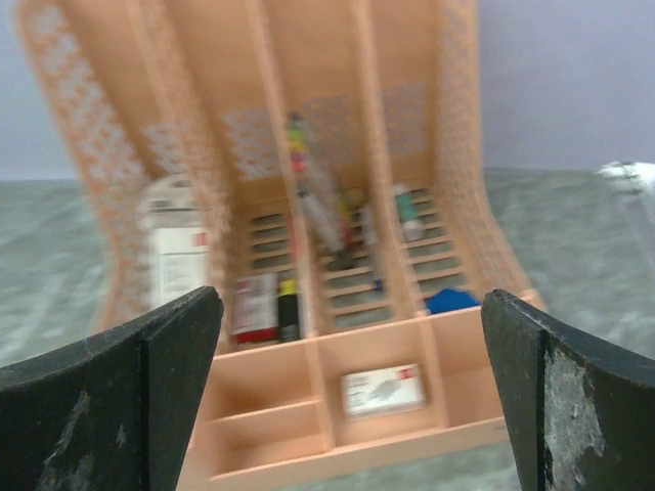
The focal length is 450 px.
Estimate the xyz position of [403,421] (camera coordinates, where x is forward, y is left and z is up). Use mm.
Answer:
(317, -56, -128)

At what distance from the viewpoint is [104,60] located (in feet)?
1.354

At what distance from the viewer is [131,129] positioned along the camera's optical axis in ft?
1.490

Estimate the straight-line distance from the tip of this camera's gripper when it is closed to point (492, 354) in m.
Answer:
0.048

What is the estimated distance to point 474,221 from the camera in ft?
1.312

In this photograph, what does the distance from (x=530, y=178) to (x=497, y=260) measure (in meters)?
0.236

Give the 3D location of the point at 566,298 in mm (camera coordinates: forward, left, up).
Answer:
(402, -227, -50)

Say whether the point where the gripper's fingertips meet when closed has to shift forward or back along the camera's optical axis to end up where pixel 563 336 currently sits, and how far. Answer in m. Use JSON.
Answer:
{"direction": "back", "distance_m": 0.059}

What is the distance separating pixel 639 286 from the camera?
0.397 metres

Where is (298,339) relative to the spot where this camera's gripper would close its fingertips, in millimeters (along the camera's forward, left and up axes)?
(248, 33, -65)

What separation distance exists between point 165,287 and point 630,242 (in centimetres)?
46.2

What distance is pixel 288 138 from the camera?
1.230 feet

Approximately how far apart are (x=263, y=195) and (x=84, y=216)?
257 millimetres

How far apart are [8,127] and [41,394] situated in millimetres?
731

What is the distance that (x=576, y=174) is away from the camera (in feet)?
1.718

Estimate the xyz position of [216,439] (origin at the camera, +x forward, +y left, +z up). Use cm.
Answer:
(31.9, 7.7, -13.6)

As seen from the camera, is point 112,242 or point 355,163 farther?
point 355,163

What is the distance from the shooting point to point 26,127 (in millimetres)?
652

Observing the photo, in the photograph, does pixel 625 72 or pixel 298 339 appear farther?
pixel 625 72

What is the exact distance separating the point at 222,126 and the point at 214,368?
260mm

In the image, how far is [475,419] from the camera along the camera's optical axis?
13.05 inches

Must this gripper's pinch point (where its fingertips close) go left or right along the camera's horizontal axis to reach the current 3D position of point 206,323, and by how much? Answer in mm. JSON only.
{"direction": "left", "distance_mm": 46}

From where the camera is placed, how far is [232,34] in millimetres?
409

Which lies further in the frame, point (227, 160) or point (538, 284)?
point (227, 160)

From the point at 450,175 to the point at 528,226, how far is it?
4.32 inches

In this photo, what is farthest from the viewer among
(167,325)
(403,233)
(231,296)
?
(403,233)

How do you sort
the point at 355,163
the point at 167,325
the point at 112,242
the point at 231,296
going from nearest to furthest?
the point at 167,325
the point at 112,242
the point at 231,296
the point at 355,163
